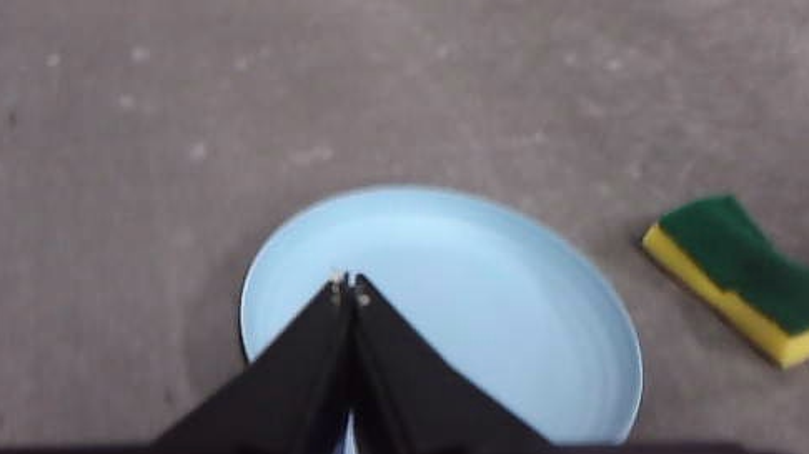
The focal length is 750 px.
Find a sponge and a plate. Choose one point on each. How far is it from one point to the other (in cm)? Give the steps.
Sponge: at (793, 308), depth ~ 39.9 cm
Plate: at (515, 308), depth ~ 41.9 cm
Gap in the image plane ~ 14.1 cm
Depth gap = 41.9 - 39.9 = 2.0 cm
Distance = sqrt(gap in the image plane**2 + depth gap**2) = sqrt(14.1**2 + 2.0**2) = 14.2 cm
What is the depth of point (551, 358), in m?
0.392
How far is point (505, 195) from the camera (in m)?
0.515
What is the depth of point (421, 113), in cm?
58.8
